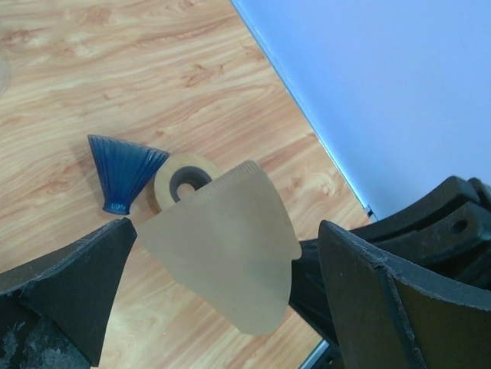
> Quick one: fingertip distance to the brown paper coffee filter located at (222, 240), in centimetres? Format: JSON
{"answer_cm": 3.4}
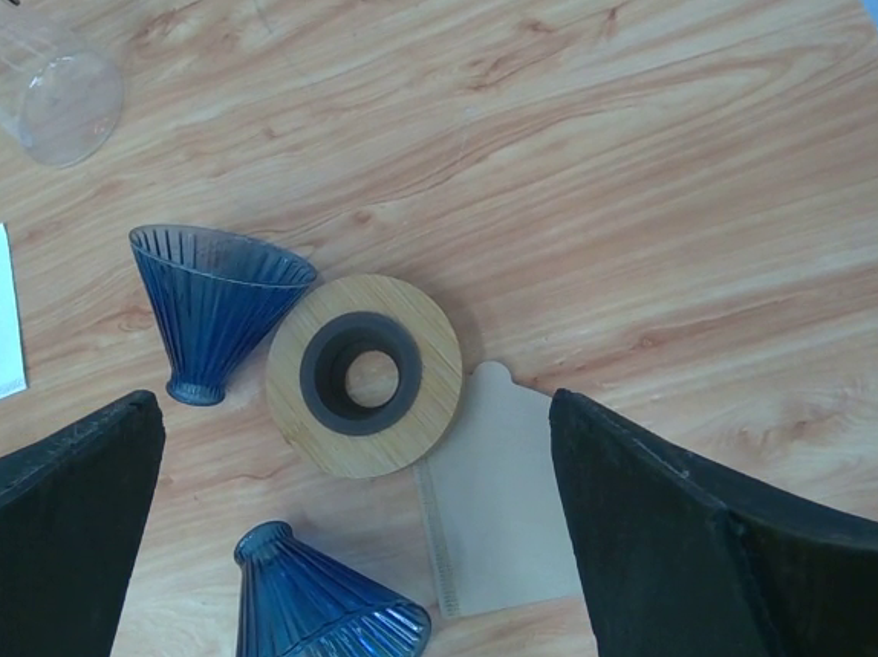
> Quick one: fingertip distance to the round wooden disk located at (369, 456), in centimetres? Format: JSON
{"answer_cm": 16.6}
